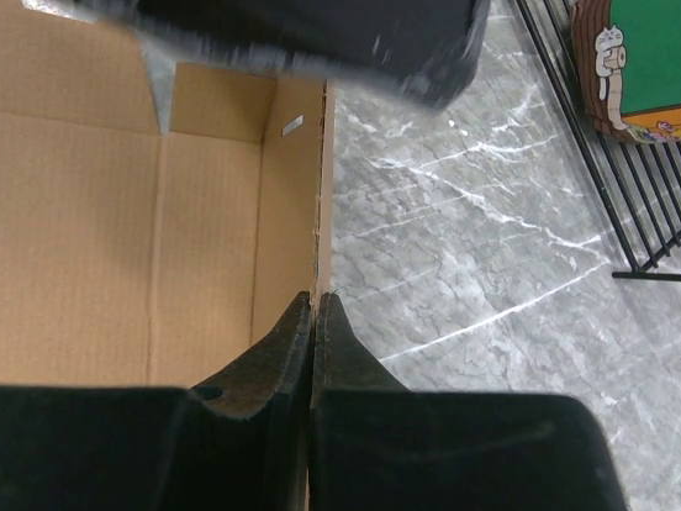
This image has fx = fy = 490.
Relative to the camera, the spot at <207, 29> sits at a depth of 0.068 m.
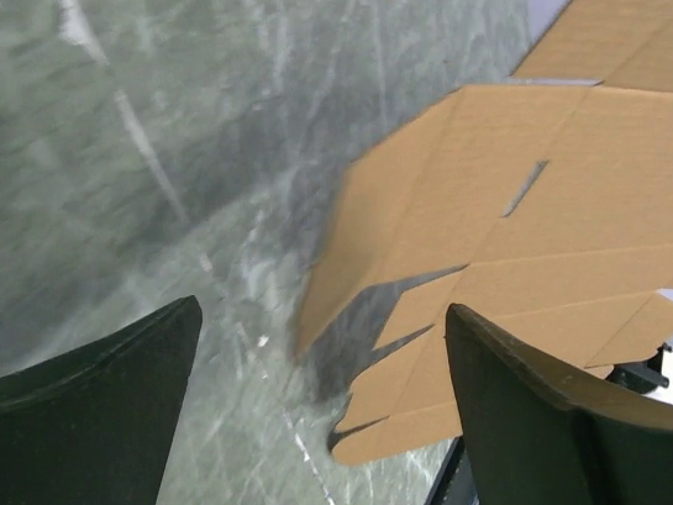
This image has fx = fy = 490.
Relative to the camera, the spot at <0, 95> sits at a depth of 0.156 m.
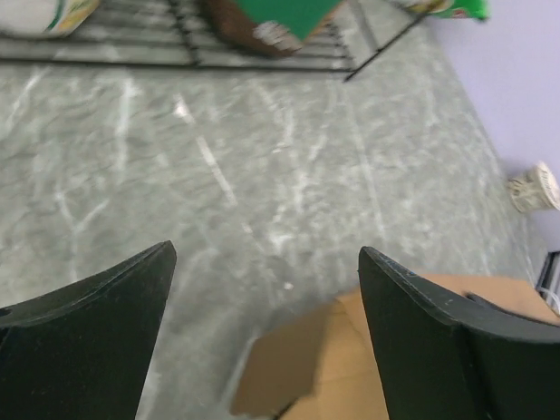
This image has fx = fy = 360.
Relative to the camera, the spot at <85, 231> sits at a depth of 0.208 m.
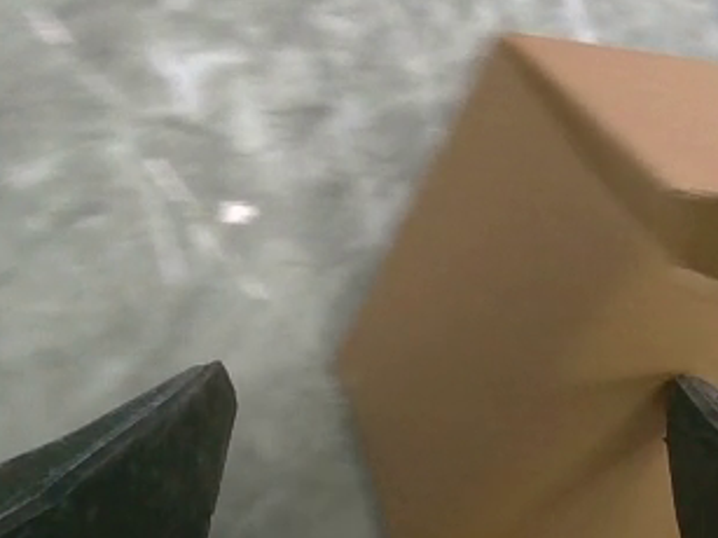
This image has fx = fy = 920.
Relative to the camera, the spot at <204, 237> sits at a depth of 0.211 m.
